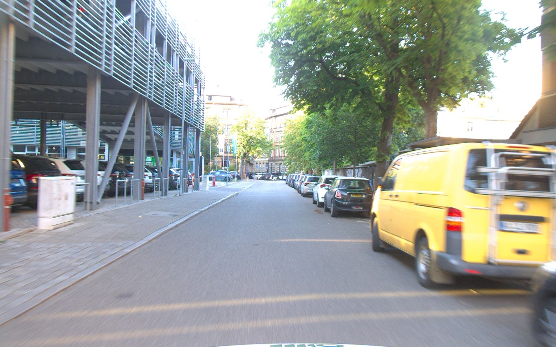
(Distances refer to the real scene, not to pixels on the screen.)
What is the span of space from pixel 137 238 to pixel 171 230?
1987mm

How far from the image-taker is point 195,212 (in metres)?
16.6

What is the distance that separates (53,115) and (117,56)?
22029mm

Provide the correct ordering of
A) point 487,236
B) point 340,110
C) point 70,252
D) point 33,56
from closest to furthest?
point 487,236, point 70,252, point 33,56, point 340,110

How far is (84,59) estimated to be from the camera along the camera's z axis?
15.2m

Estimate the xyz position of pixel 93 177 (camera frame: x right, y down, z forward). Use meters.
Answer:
(-6.12, 0.21, 15.13)

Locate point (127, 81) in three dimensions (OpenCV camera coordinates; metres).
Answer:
(-6.72, -3.67, 20.23)

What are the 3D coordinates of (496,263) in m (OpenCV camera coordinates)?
(2.59, 1.08, 5.67)

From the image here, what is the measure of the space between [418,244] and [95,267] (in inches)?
196

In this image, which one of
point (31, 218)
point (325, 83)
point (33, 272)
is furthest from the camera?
point (325, 83)

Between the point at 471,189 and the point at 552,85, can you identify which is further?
the point at 552,85

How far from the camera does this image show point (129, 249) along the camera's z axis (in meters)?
9.01

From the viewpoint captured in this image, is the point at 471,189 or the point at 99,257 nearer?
the point at 471,189

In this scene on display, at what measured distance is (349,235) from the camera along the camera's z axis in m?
11.6

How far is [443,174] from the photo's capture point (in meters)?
6.35

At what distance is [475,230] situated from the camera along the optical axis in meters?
5.80

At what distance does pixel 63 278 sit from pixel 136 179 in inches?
556

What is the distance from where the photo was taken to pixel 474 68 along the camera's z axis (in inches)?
842

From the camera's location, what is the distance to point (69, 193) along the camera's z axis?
11.2 metres

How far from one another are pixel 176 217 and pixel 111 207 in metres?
3.26

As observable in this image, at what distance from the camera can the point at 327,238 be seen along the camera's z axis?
11.0 m

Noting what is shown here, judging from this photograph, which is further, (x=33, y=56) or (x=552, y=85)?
(x=552, y=85)

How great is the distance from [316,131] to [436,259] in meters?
27.8
